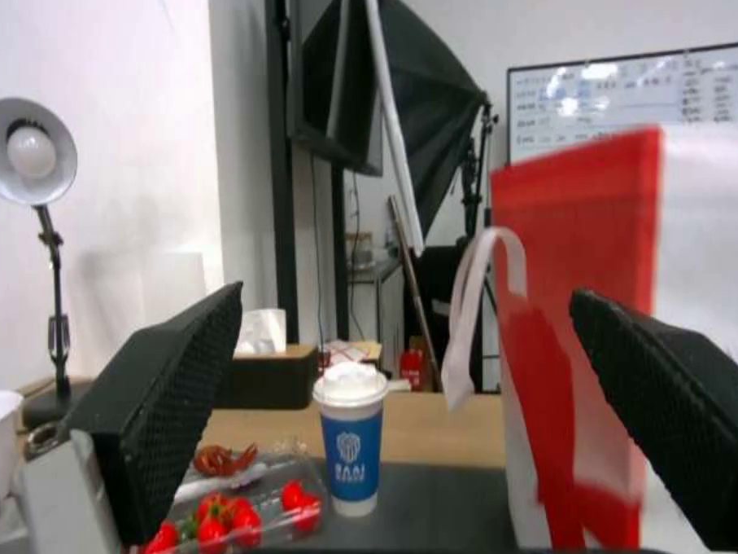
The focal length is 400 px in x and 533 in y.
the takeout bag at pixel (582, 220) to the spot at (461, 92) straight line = 1216 mm
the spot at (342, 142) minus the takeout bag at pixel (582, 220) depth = 859 mm
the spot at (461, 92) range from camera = 1319 mm
